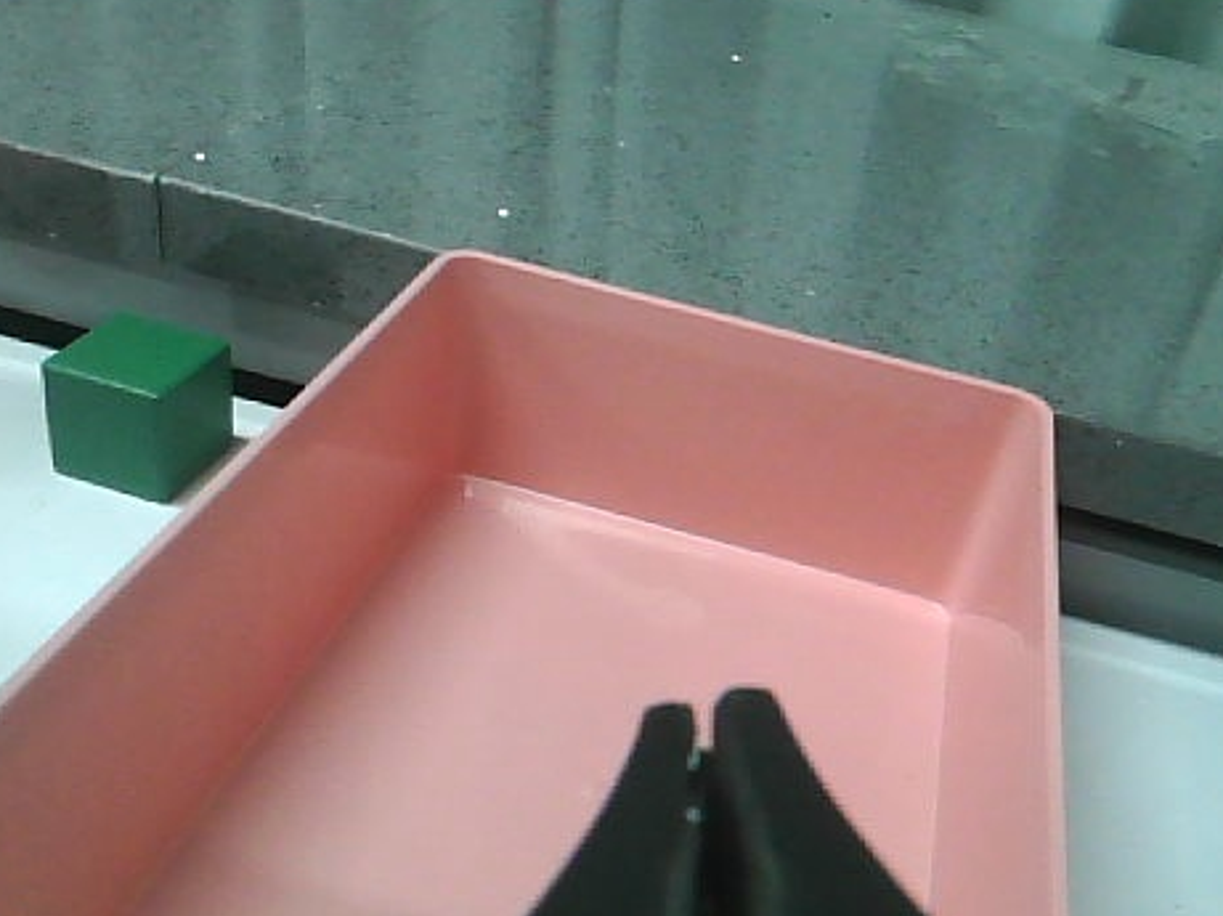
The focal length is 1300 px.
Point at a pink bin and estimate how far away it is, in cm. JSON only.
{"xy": [298, 768], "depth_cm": 40.8}
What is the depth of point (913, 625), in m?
0.52
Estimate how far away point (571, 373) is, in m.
0.52
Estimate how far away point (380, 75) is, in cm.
67.6
